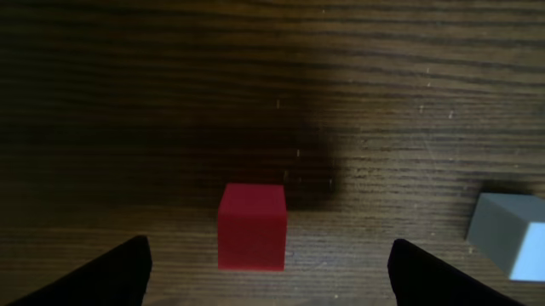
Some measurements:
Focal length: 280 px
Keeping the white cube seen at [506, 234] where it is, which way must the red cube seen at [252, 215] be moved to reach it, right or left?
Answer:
right
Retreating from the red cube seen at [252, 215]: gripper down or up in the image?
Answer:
down
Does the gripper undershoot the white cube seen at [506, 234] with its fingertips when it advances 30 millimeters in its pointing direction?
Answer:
no
